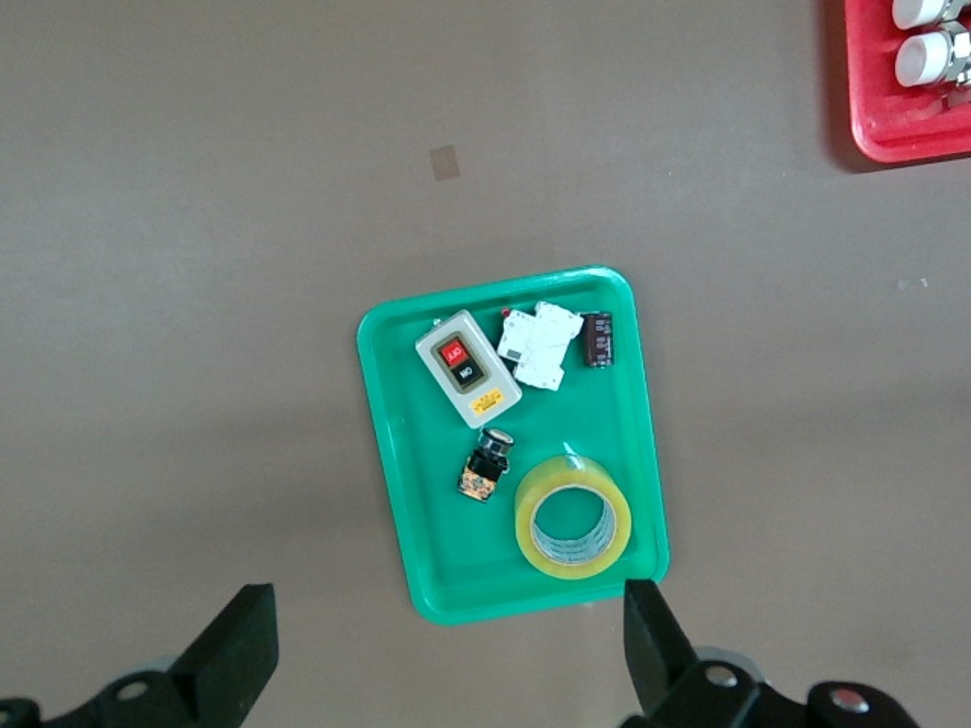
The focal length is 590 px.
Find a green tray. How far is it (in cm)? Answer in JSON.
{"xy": [466, 569], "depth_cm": 61.8}
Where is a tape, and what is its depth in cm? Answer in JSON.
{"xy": [578, 557], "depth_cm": 57.7}
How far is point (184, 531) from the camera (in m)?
0.610
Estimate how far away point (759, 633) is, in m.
0.637
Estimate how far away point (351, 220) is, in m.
0.566
